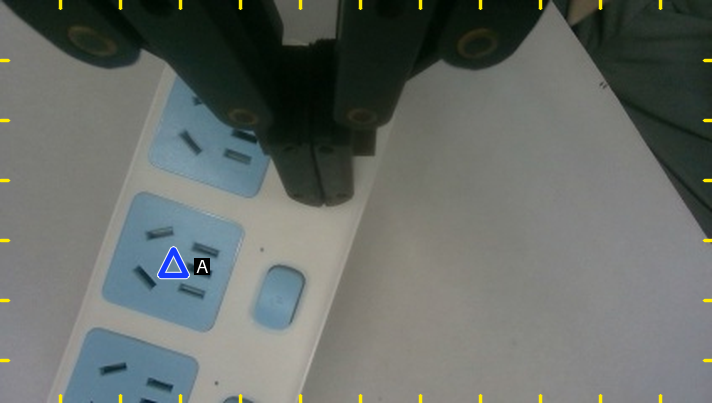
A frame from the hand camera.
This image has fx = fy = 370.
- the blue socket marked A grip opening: 3.4cm
